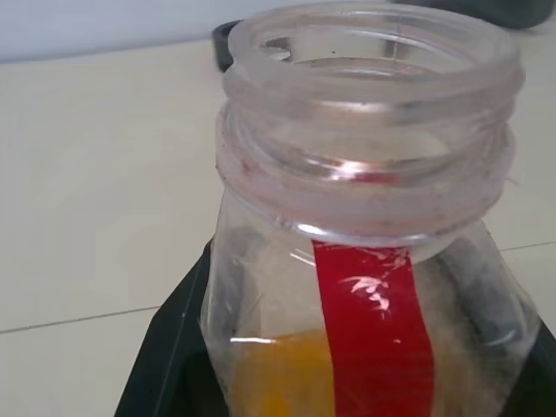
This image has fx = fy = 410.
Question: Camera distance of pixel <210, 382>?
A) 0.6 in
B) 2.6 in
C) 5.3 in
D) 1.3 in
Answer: B)

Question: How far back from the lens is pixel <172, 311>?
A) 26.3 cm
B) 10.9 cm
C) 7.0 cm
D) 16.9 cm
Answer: C)

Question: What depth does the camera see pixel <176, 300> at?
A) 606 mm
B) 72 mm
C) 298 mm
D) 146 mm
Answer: B)

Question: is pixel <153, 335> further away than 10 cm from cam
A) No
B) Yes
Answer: A)

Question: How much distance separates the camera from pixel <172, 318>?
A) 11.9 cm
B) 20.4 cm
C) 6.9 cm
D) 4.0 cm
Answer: C)

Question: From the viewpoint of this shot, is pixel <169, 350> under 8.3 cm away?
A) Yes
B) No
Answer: A)

